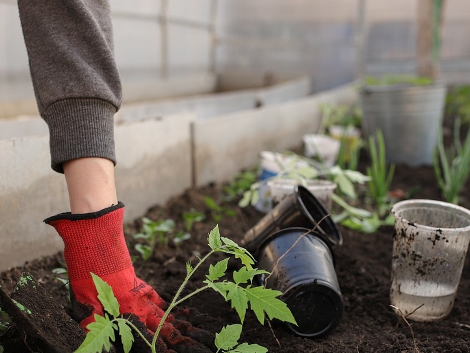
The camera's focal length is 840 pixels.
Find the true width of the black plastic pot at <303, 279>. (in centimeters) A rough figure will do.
6 centimeters

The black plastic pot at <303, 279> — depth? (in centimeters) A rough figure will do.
77 centimeters

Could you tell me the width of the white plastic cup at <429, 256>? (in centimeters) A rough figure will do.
7 centimeters

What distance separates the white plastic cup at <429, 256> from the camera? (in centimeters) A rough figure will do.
81 centimeters

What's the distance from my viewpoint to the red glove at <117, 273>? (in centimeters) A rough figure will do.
74 centimeters

